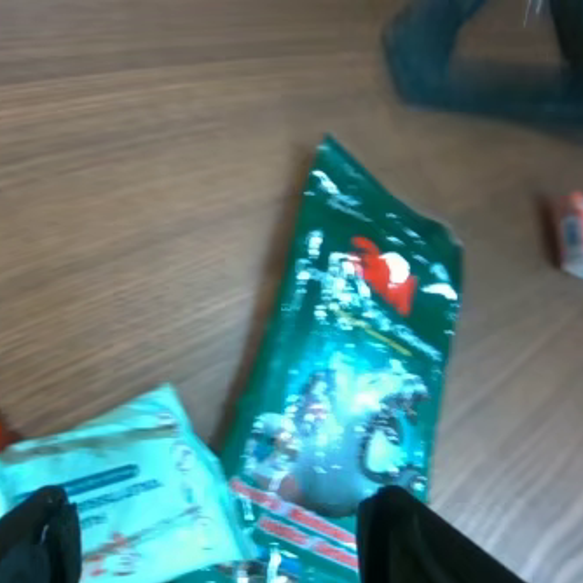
In this image, is the wipes pack at [133, 468] less than 200 mm from the tips of the fingers? Reply YES or NO. Answer: YES.
